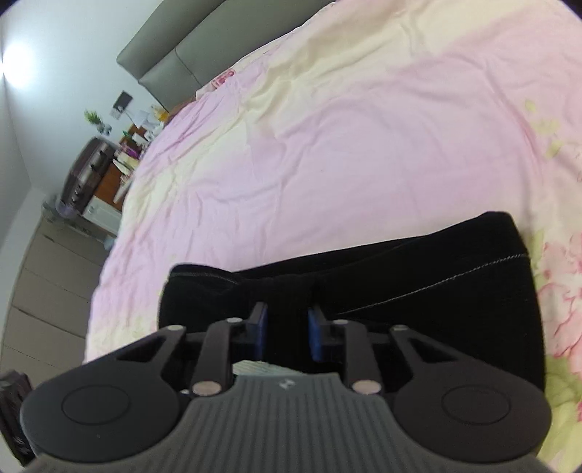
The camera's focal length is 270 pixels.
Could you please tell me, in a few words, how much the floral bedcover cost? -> Can't tell from the photo.
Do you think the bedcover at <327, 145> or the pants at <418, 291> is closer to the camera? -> The pants.
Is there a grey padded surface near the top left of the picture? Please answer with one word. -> Yes
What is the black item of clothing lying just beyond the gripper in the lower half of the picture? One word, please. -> Pants
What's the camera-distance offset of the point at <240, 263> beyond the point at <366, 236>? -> 99 mm.
